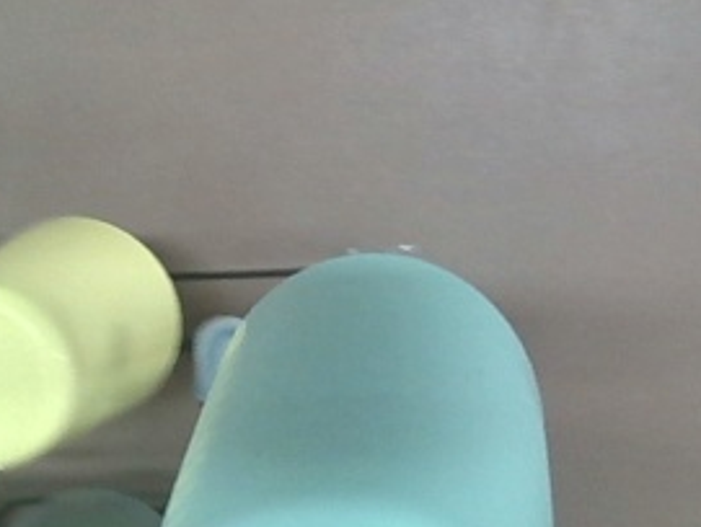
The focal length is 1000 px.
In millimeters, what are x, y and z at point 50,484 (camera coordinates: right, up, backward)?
(-137, -101, -476)

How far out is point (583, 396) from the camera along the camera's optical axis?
0.444 metres

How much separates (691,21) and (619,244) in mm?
102

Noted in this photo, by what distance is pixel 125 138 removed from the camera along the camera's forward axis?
0.455 meters

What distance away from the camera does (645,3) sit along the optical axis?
421mm

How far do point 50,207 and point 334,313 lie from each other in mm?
316

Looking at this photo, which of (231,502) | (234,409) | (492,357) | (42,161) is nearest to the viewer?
(231,502)

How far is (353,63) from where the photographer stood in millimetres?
439

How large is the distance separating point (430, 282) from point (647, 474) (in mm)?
292

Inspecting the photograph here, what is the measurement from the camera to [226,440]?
5.77 inches

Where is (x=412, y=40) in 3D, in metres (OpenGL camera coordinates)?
(0.028, 0.098, -0.435)

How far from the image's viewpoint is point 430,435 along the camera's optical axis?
0.465 feet

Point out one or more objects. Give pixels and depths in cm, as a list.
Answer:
- mint cup (358,481): 12.8 cm

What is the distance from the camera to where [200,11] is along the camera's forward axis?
0.445m

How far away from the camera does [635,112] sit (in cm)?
42.7

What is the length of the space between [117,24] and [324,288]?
0.984 feet

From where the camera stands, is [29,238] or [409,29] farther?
[409,29]

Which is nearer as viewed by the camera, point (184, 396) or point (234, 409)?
point (234, 409)
